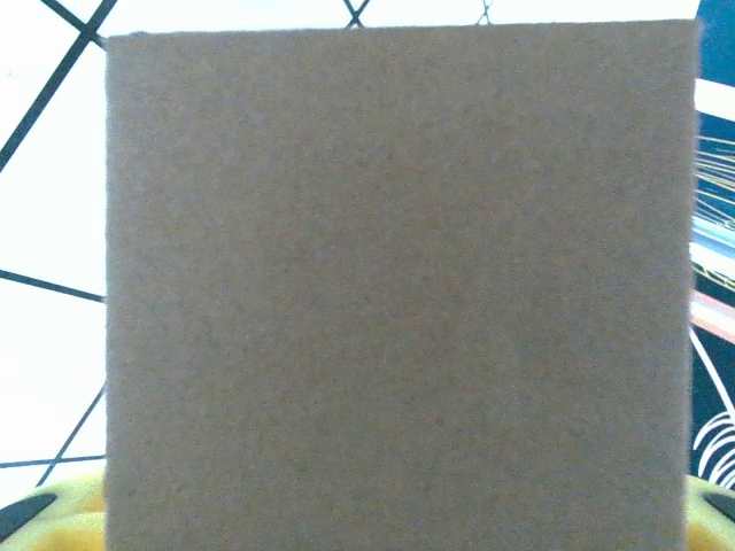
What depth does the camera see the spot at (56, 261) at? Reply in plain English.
The spot at (56, 261) has a depth from the camera of 199 millimetres.
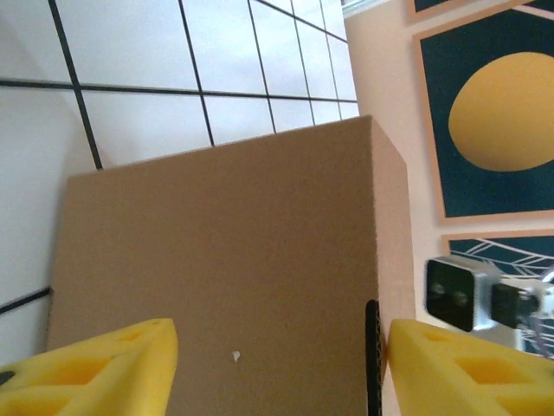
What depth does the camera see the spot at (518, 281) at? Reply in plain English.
The spot at (518, 281) has a depth from the camera of 212 millimetres.
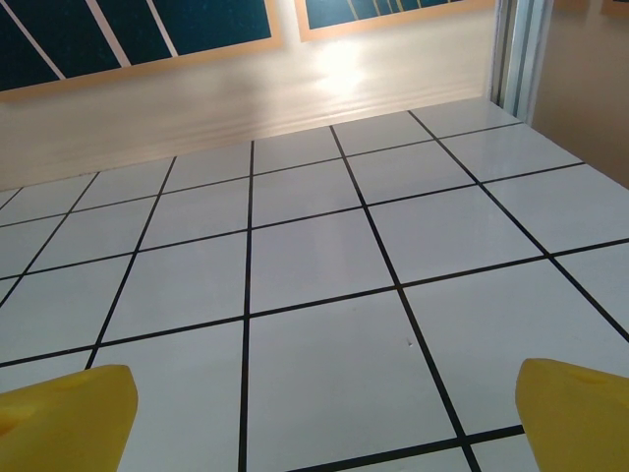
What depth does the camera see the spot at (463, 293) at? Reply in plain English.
The spot at (463, 293) has a depth from the camera of 237 millimetres.
